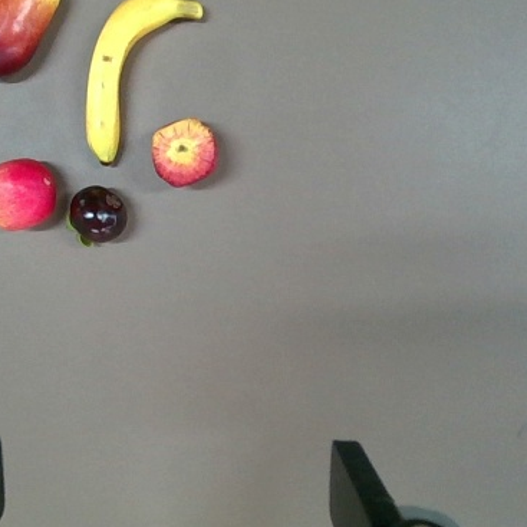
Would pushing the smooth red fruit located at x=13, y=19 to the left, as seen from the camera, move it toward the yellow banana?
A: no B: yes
A: no
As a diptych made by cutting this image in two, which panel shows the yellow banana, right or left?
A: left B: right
A: left
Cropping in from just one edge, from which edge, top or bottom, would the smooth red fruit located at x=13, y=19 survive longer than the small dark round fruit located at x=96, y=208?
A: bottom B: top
A: bottom
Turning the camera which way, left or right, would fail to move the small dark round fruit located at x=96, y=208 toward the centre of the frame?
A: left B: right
B: right
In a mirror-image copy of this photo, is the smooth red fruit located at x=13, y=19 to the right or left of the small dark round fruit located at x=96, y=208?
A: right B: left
A: right
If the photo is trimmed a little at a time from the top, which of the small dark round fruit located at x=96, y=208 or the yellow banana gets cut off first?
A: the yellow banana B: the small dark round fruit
A: the yellow banana
